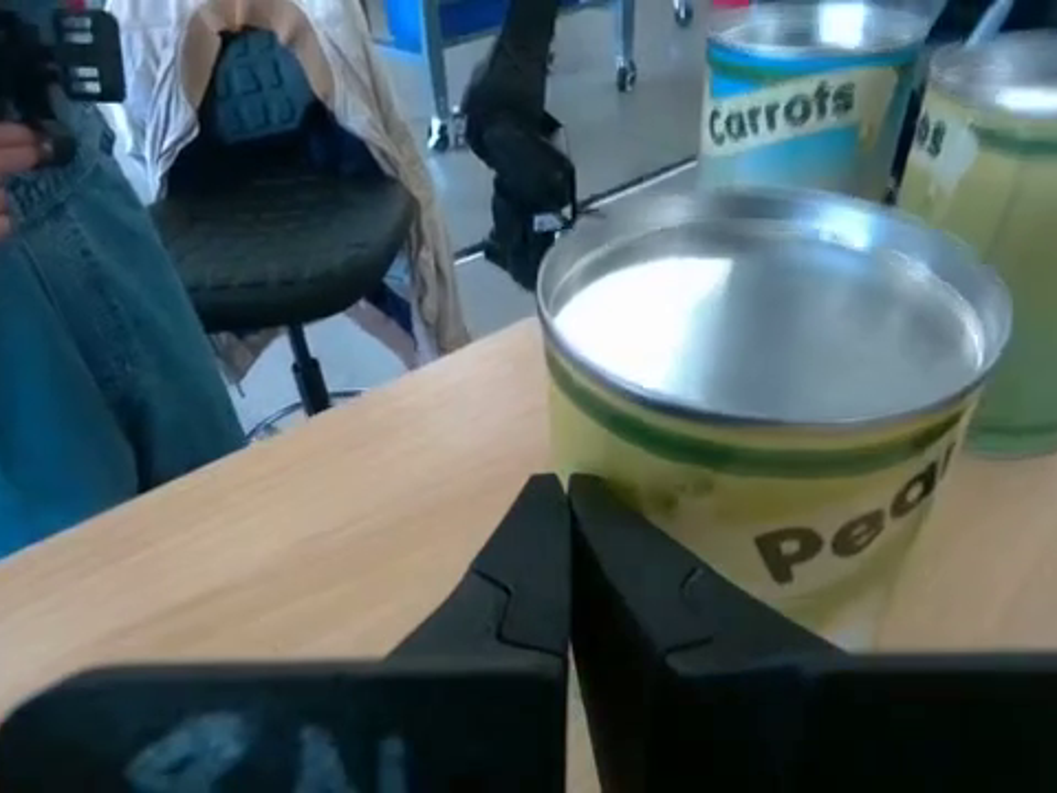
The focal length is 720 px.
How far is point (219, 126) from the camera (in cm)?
117.8
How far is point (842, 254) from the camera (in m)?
0.123
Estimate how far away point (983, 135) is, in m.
0.166
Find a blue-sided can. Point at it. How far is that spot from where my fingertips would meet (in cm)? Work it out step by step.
Where the fingertips would meet: at (569, 514), depth ≈ 10.9 cm
Blue-sided can: at (813, 62), depth ≈ 20.9 cm
Ahead = object depth - fingertip depth = 20.9 - 10.9 = 10.0 cm
Right of the fingertips ≈ 8.2 cm
Down from the fingertips ≈ -11.6 cm
Total distance = √(ahead² + right² + down²) = √(10.0² + 8.2² + (-11.6)²) = 17.4 cm
